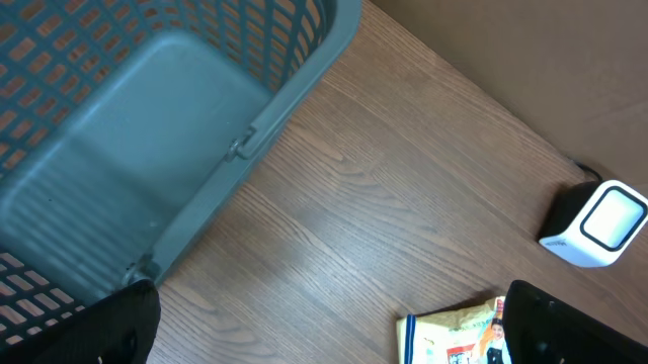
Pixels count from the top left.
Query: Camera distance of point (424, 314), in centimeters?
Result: 48.9
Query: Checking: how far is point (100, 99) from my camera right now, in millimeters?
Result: 444
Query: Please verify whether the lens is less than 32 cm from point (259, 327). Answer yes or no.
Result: no
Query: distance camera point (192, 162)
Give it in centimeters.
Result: 45.3
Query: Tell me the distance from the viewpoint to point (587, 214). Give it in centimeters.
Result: 47.6
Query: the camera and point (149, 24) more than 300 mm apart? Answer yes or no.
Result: yes
